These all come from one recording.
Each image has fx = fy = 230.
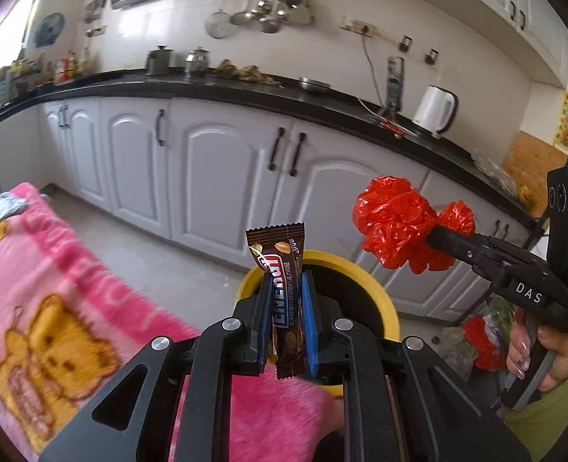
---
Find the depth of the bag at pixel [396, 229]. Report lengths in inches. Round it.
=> approx. 6 inches
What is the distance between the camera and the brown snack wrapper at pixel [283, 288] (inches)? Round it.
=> approx. 4 inches
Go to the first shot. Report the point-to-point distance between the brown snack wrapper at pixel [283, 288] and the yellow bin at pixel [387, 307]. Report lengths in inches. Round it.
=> approx. 13 inches
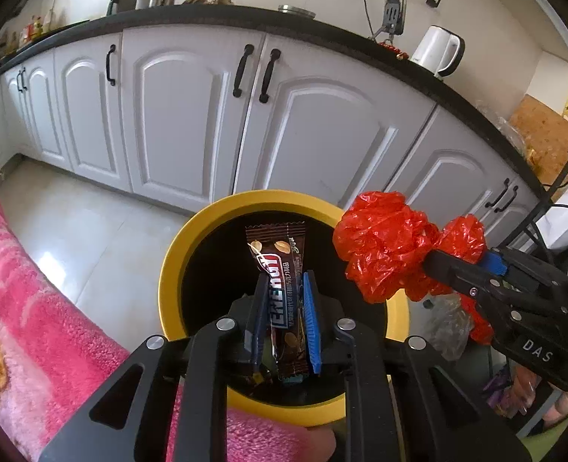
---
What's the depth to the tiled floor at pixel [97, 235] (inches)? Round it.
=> approx. 27 inches
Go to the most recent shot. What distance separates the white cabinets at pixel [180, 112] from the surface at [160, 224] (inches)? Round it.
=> approx. 19 inches
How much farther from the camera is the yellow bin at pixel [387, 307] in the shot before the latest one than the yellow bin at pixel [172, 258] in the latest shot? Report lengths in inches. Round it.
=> 7 inches
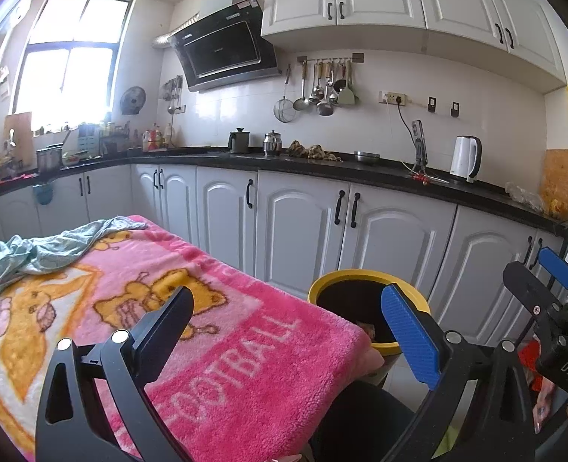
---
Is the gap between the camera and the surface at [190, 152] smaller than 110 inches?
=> yes
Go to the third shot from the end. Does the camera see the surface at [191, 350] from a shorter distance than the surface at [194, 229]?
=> yes
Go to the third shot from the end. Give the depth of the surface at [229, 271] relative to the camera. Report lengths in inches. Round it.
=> approx. 39 inches
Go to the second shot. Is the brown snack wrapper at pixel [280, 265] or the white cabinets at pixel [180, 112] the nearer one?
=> the brown snack wrapper
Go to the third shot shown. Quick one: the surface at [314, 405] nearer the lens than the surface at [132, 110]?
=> yes
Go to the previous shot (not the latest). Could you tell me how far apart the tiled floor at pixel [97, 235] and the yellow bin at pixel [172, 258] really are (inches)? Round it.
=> approx. 31 inches
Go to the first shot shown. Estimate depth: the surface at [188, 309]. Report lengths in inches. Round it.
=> approx. 32 inches
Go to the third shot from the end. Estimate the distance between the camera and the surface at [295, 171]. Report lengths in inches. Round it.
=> approx. 24 inches
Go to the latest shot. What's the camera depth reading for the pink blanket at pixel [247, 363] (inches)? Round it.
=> approx. 9 inches
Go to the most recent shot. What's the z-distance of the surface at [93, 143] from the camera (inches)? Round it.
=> approx. 56 inches
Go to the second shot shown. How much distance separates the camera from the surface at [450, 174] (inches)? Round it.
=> approx. 19 inches
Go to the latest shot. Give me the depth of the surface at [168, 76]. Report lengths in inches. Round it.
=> approx. 70 inches
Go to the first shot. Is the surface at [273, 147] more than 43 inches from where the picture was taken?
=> no
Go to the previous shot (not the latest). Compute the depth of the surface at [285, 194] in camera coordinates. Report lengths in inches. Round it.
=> approx. 12 inches
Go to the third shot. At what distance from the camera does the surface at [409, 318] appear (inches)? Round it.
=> approx. 3 inches
